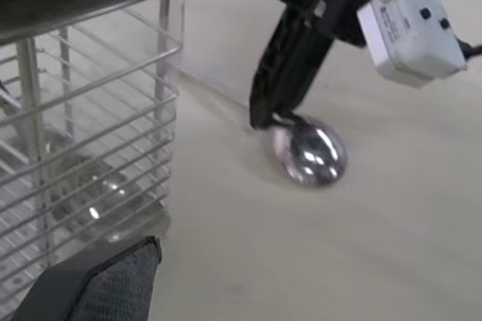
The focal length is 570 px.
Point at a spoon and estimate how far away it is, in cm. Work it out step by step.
Position in the image: (312, 153)
Edge pixels: (287, 117), (331, 183)
Span in the image = sqrt((331 - 287)^2 + (183 - 117)^2) = 79 px
Real span ≈ 4.9 cm
Depth = focal length * real span / span in the image = 570 * 4.9 / 79 = 35.4 cm
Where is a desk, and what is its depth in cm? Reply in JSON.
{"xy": [390, 301], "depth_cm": 28.1}
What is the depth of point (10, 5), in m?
0.14
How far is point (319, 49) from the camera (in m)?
0.31
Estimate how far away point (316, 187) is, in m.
0.33
